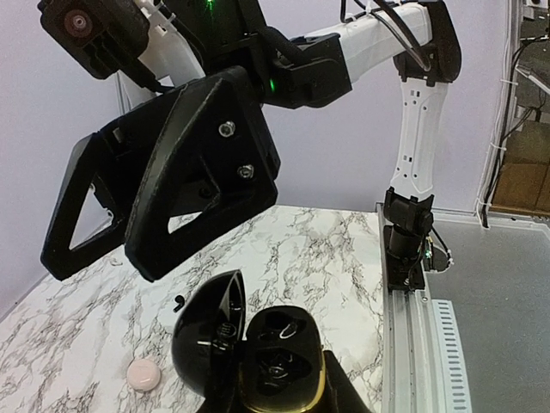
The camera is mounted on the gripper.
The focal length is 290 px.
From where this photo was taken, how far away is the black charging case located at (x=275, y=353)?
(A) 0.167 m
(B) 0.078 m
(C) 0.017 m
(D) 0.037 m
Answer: (B) 0.078 m
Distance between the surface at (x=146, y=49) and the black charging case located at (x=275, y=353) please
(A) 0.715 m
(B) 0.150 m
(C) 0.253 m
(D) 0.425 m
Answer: (B) 0.150 m
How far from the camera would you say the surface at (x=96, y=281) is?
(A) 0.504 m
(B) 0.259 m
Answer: (A) 0.504 m
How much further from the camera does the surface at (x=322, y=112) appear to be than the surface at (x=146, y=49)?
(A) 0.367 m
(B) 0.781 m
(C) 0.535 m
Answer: (C) 0.535 m
